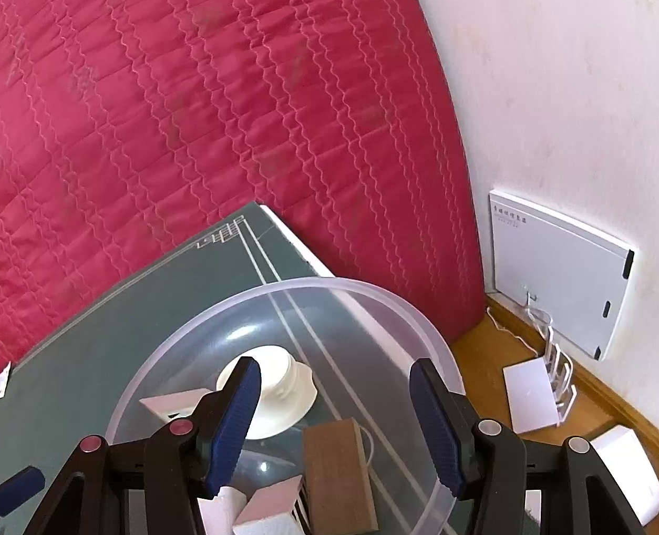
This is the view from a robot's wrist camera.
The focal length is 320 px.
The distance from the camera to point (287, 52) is 48.0 centimeters.
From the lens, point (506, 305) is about 87.9 centimeters away.
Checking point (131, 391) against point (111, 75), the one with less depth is point (131, 391).
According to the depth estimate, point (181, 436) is 6.9 centimeters from the camera.
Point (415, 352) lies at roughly 16.9 centimeters from the camera.
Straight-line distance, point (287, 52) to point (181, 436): 59.2 centimeters.
